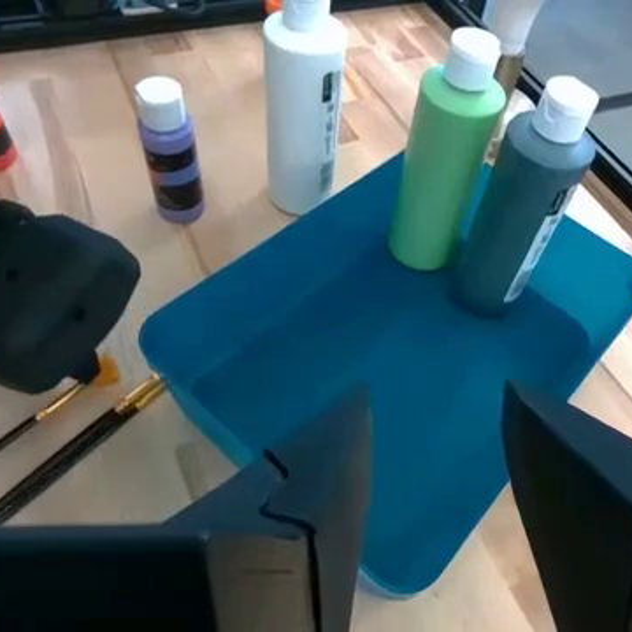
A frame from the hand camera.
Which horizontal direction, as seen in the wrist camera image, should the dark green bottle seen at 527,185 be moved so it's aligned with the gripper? Left.
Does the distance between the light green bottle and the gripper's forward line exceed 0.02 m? Yes.
